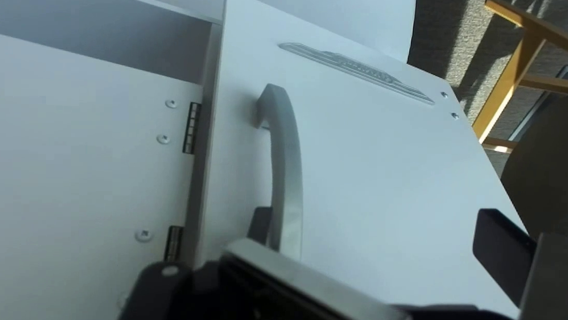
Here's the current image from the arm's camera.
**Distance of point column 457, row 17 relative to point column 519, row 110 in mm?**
607 millimeters

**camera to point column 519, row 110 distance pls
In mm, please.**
1569 millimeters

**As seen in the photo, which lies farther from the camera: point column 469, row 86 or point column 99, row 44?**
point column 469, row 86

